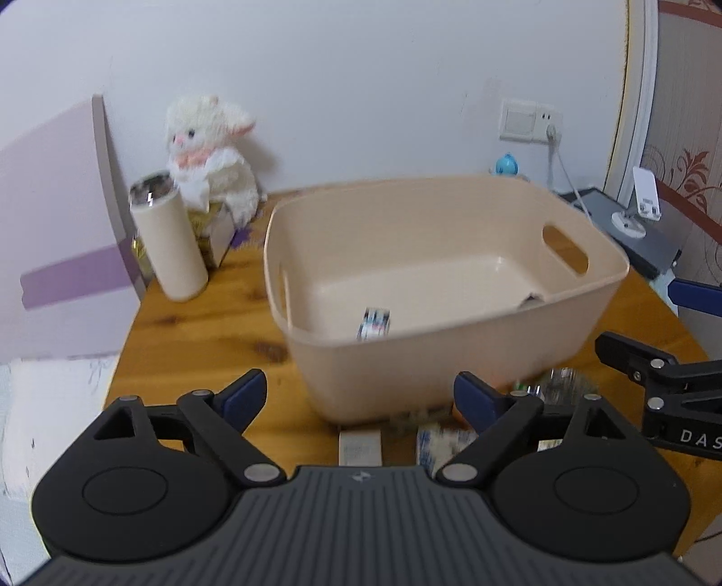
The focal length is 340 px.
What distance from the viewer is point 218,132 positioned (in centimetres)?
44.4

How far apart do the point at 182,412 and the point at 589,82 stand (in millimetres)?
926

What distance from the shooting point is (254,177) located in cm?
60.1

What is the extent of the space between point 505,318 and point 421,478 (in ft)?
0.503

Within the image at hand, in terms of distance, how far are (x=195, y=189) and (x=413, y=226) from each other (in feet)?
0.982

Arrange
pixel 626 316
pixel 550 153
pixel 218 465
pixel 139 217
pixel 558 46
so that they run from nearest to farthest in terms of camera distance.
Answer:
pixel 218 465 < pixel 139 217 < pixel 626 316 < pixel 558 46 < pixel 550 153

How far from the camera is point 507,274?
397 mm

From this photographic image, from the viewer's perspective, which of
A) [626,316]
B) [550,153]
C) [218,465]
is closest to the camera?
[218,465]

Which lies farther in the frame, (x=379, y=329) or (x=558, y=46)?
(x=558, y=46)

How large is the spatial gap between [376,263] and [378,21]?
1.454 ft

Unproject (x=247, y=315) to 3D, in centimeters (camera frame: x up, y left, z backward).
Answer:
(-2.6, 13.0, -36.6)

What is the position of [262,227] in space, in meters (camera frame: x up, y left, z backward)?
(0.105, 0.161, -0.519)

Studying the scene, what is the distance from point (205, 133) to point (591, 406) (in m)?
0.543

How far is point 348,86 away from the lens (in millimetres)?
521

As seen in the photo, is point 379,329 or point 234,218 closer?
point 379,329

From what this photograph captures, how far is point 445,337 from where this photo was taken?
190 mm

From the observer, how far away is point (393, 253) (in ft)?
1.280

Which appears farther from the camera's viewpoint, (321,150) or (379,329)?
(321,150)

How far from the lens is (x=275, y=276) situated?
24.3 cm

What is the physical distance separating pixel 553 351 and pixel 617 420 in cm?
20.7

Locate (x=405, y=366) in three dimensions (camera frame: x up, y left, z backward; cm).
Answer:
(-4.5, -2.6, -20.3)

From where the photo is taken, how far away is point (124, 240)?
530 mm

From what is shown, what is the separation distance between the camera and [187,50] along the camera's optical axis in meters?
0.408
